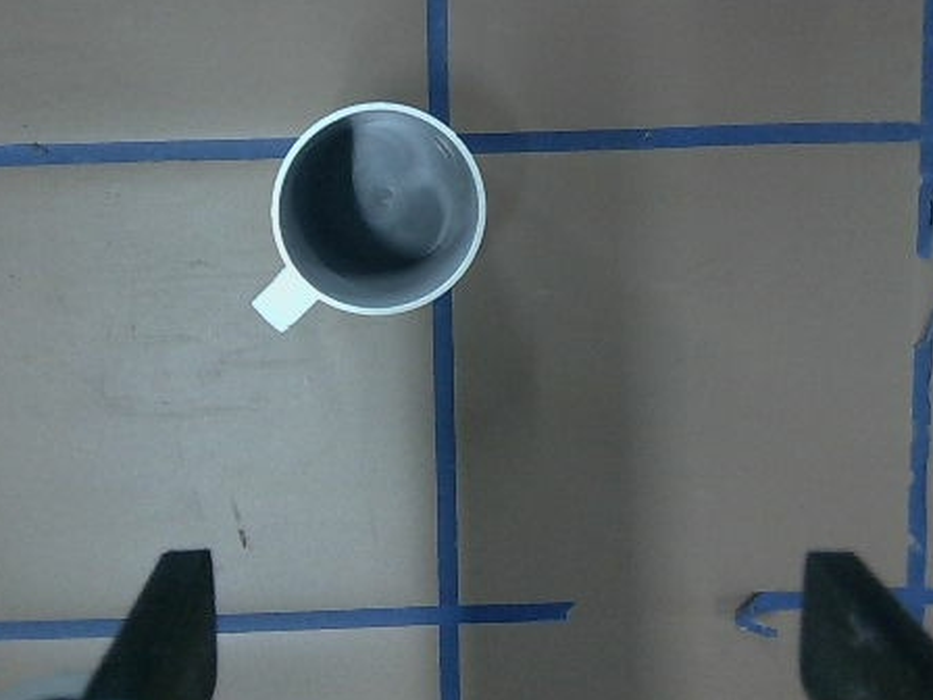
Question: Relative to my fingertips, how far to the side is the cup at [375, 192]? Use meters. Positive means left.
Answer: 0.039

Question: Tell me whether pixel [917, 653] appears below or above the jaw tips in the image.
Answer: below

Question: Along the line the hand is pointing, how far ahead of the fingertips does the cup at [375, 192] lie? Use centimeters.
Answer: 31.5

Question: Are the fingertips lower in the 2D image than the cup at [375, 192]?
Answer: yes

